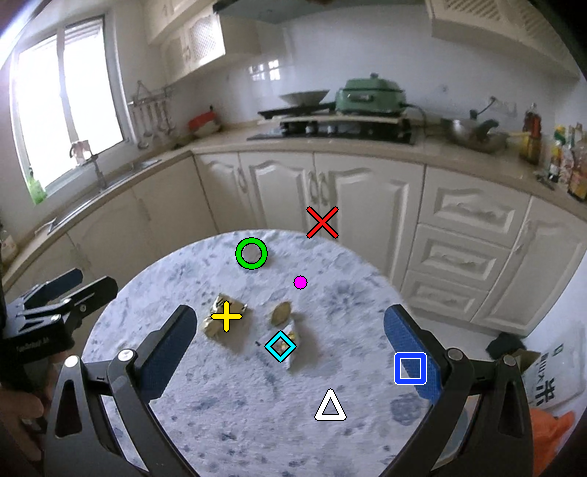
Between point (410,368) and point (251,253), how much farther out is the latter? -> ~12.3 inches
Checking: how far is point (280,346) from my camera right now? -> ~10.1 inches
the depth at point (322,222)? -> ~36.8 inches
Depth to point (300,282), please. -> ~13.4 inches
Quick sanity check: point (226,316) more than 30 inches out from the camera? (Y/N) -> N
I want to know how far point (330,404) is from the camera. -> ~7.4 inches
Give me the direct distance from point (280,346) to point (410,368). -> ~8.1 inches
